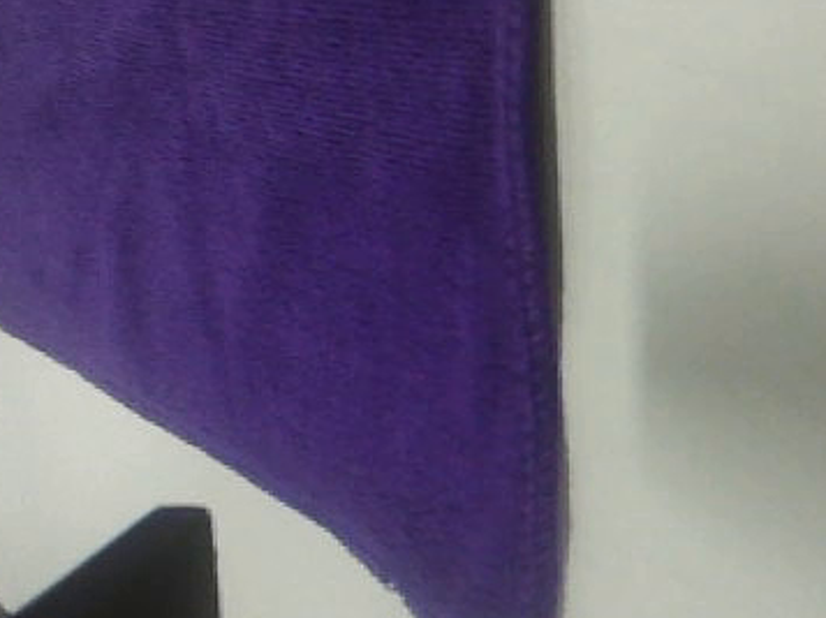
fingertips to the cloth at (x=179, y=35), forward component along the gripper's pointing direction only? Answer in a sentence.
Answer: The forward distance from the fingertips along the tool axis to the cloth at (x=179, y=35) is 4.1 in.
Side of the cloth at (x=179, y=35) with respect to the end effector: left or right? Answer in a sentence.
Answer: Relative to the end effector, the cloth at (x=179, y=35) falls on the left.
